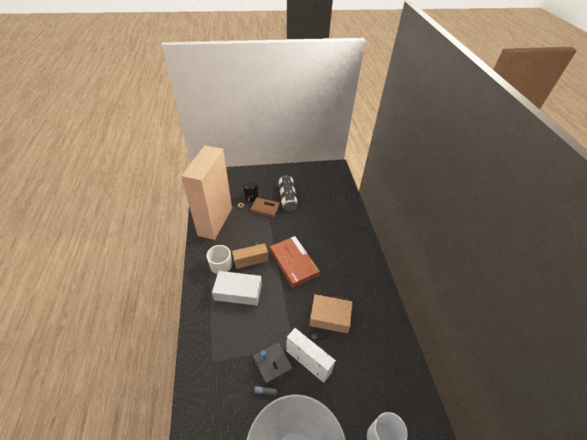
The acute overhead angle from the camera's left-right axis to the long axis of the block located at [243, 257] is 18 degrees.
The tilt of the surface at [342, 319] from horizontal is 0 degrees.
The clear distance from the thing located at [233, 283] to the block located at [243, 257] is 4.0cm.
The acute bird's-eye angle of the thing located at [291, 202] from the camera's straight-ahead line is 9 degrees.
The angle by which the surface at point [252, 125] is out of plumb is 0 degrees.
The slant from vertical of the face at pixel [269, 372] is 90 degrees.
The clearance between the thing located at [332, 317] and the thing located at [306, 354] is 6.1cm.
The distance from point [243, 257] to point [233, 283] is 8.8cm.
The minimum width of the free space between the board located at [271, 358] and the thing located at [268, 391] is 0.7cm.
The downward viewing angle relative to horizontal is 48 degrees.
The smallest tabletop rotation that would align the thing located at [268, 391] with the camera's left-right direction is 6 degrees.
